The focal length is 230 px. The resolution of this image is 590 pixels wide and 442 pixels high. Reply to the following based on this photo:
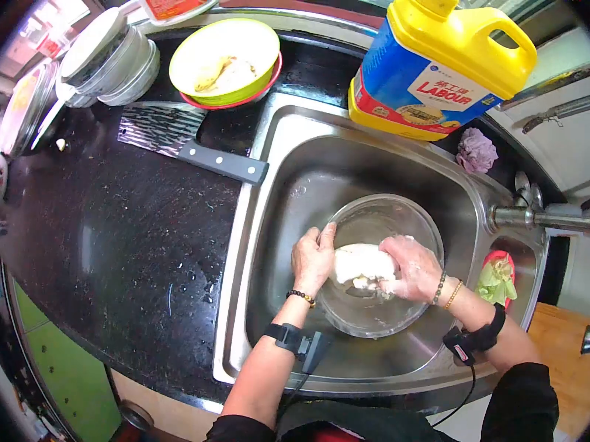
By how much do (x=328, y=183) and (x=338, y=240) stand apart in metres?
0.141

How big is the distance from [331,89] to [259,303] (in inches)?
16.40

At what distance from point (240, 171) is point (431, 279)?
280mm

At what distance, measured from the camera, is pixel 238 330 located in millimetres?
288

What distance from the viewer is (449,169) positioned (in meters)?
0.303

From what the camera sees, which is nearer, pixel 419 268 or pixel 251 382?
pixel 251 382

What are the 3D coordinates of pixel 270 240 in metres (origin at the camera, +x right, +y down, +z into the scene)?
(-0.051, 0.039, 0.466)

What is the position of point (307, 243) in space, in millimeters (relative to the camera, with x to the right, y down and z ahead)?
(20, 35, 361)

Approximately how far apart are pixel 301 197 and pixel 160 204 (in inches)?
11.19

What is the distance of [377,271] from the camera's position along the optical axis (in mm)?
317

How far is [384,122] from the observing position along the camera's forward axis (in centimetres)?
25.3

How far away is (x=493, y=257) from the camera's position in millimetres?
406

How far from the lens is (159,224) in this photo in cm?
26.8

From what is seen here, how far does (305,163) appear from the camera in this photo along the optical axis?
0.463m

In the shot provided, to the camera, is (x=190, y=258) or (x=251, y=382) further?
(x=190, y=258)

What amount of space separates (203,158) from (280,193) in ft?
0.740

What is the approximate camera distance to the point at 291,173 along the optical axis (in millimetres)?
459

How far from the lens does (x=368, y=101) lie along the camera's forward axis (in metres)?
0.216

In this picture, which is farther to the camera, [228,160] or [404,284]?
[404,284]

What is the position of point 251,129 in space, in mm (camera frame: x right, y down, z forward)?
(-56, -118, 271)

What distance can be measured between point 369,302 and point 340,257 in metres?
0.199
